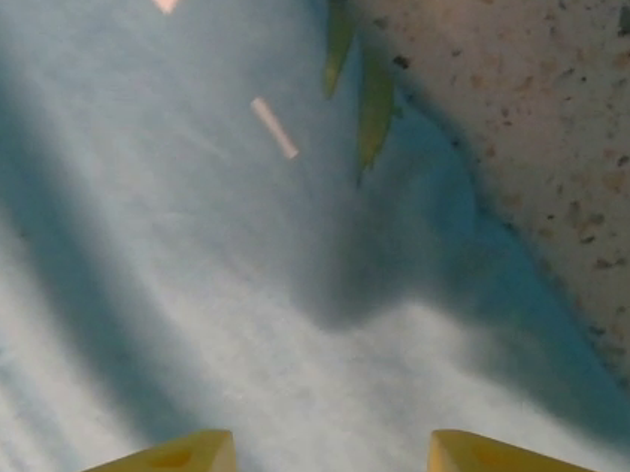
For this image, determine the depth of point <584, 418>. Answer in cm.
10.4 cm
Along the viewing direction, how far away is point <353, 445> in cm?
12.8 cm
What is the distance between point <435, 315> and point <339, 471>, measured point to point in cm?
4.7 cm
